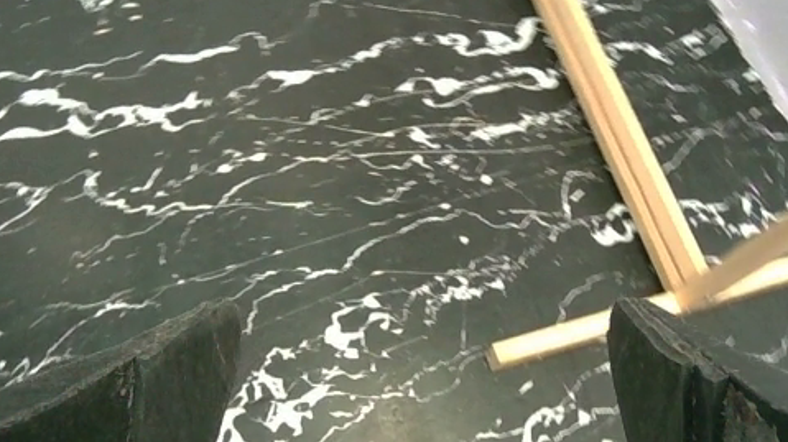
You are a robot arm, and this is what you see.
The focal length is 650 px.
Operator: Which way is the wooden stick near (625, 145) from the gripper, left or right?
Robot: right
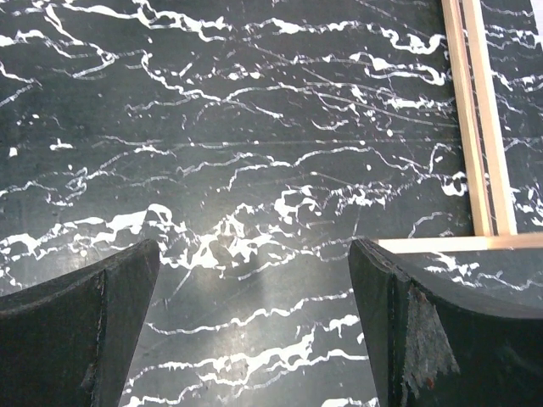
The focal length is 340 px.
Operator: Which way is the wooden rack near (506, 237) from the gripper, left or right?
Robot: right
